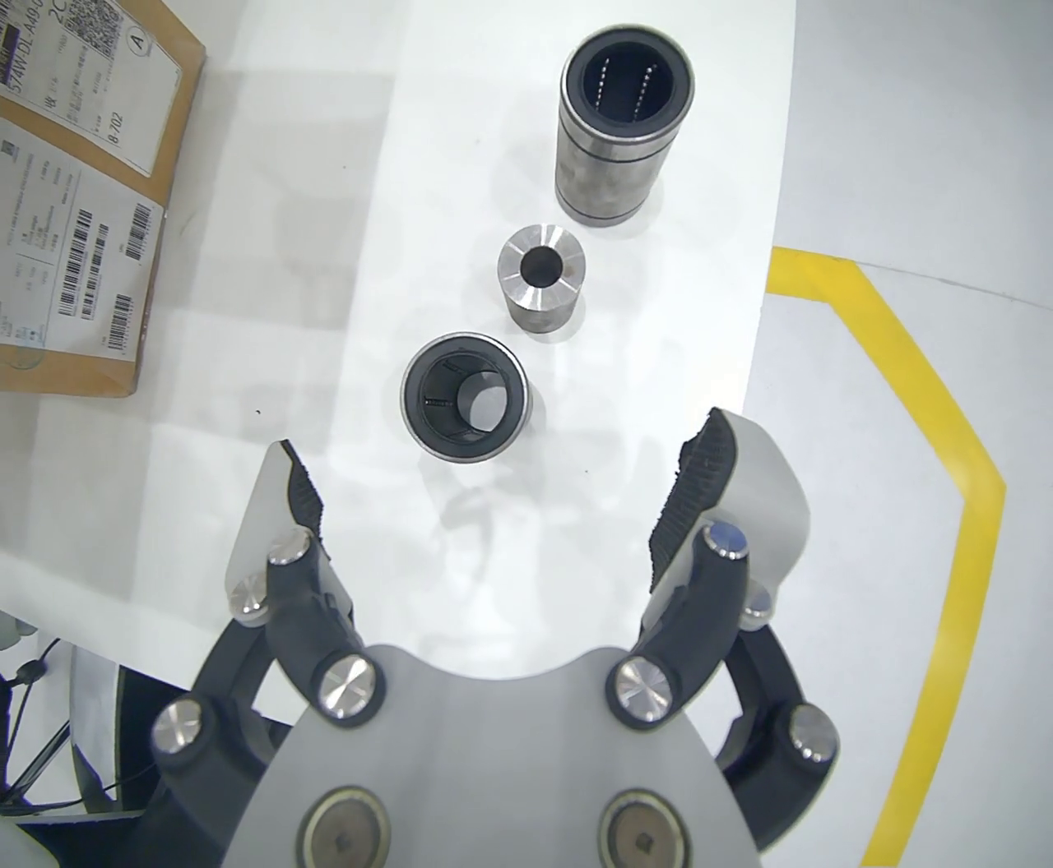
[INFO] depth at the small cylinder at column 541, row 279: 17.3 centimetres.
[INFO] camera depth of the short wide cylinder at column 467, row 397: 21.8 centimetres.
[INFO] Euclidean distance the tall cylinder at column 619, row 140 to the small cylinder at column 541, row 279: 6.0 centimetres.
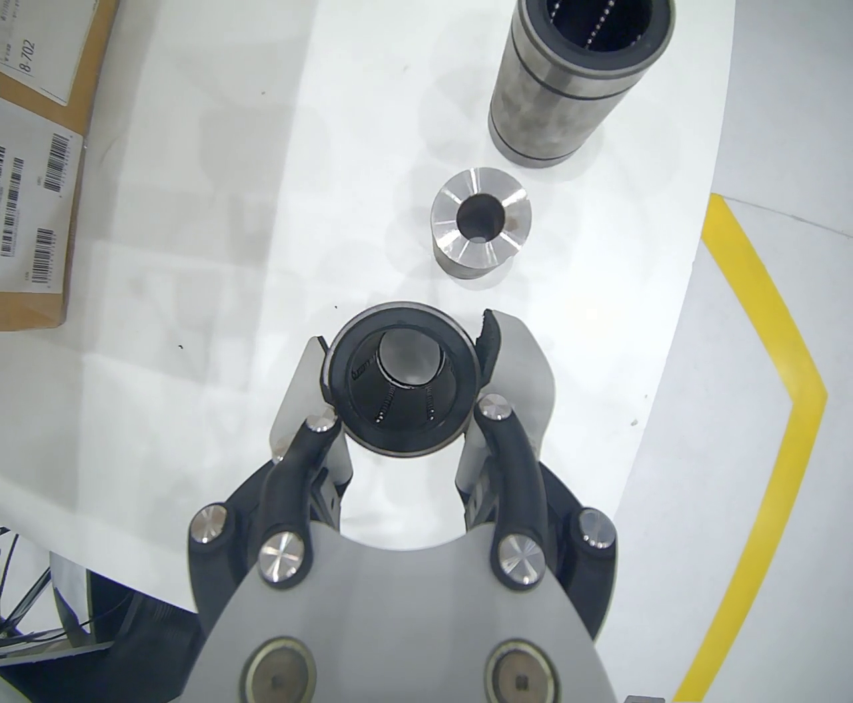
[INFO] depth at the taller grey cylinder: 10.3 centimetres.
[INFO] camera depth of the small shiny bushing: 12.3 centimetres.
[INFO] Euclidean distance the taller grey cylinder at column 568, row 93 to the small shiny bushing at column 480, row 223: 5.2 centimetres.
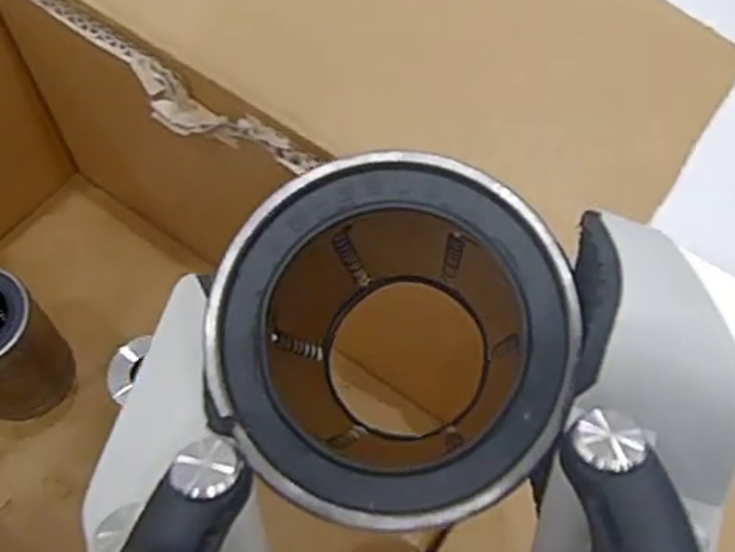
[INFO] depth at the linear bearing: 9.5 centimetres.
